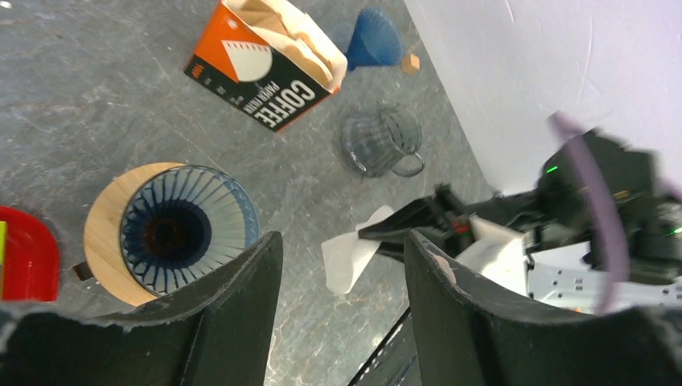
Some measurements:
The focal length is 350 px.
Tell me whether the paper at (x=349, y=252) or the orange coffee filter box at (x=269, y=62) is closer to the end effector's fingertips. Answer: I'd say the paper.
